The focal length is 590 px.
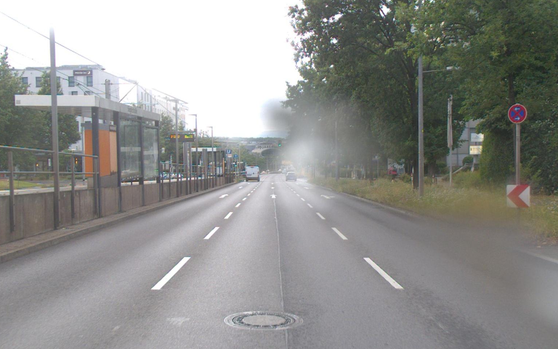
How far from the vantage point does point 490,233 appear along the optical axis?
45.5ft

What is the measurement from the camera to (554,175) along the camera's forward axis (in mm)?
26755

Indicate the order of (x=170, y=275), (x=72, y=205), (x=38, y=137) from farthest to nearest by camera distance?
(x=38, y=137)
(x=72, y=205)
(x=170, y=275)

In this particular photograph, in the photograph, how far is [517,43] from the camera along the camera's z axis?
14757 mm

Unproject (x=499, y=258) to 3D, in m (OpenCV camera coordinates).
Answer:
(4.02, 1.46, 10.66)

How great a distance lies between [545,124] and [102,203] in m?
19.8

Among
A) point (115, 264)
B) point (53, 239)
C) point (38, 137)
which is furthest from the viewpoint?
point (38, 137)

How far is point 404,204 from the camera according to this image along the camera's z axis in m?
23.7

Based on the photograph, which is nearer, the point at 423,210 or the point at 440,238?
the point at 440,238

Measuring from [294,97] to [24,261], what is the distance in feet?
160

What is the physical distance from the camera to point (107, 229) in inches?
620

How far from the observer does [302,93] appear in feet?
191

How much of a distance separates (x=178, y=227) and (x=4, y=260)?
680 centimetres

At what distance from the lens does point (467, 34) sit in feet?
53.6

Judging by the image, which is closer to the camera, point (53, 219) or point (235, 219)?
point (53, 219)

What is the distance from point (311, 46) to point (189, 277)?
17.4 m

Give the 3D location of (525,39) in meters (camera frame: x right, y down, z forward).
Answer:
(6.42, -3.35, 15.15)

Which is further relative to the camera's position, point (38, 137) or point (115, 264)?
point (38, 137)

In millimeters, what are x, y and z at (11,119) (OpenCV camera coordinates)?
(-26398, -5159, 58074)

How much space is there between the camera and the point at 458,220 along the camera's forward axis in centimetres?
1652

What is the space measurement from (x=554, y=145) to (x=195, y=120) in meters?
22.9

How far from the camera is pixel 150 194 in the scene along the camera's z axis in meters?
24.9

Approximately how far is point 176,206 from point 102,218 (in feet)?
28.0
